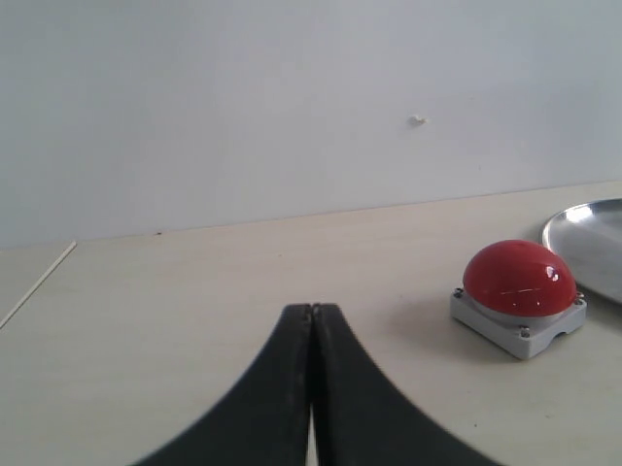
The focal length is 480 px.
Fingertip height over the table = 218 mm
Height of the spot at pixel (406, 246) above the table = 0 mm
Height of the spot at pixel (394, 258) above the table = 0 mm
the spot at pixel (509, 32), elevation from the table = 225 mm
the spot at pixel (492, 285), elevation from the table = 55 mm
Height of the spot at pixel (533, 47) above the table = 204 mm
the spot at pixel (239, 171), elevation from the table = 85 mm
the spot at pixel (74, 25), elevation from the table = 296 mm
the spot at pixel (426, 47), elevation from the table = 221 mm
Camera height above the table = 296 mm
